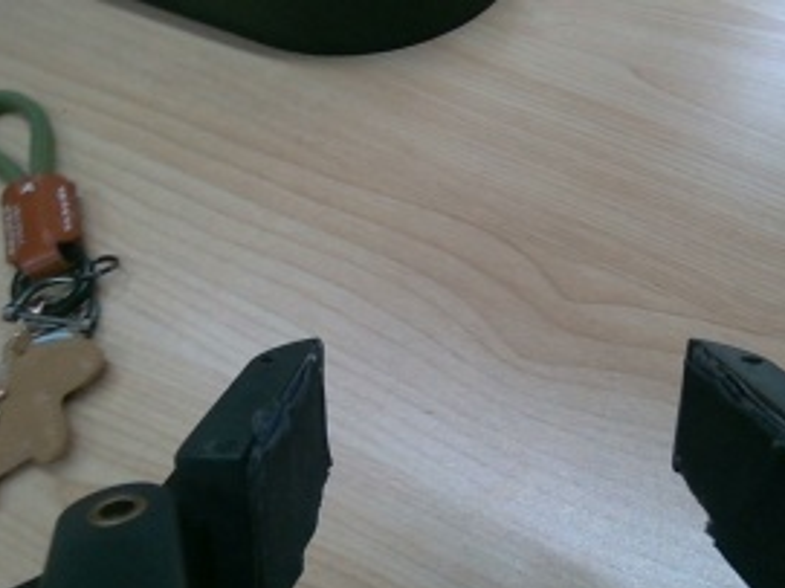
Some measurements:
Query: How wide is the orange-brown tag at (39,221), so I know how far to open the claw?
Result: around 2.6 cm
Query: Depth to the tan figure-shaped charm at (15,421), please.
Result: around 18.4 cm
